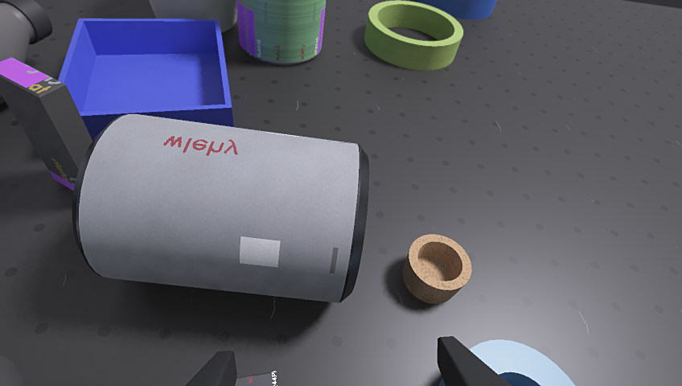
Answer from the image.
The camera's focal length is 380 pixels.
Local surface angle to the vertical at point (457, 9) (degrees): 0
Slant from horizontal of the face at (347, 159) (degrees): 6
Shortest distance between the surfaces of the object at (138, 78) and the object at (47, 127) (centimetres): 0.9
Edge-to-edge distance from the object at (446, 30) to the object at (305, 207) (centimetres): 18.6
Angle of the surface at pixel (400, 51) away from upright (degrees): 0
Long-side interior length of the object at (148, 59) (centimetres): 11.0
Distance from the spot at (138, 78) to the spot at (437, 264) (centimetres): 25.3
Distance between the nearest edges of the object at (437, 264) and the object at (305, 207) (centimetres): 3.0
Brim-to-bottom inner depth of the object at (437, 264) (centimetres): 1.4
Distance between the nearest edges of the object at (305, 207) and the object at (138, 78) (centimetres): 3.5
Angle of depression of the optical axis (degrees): 48
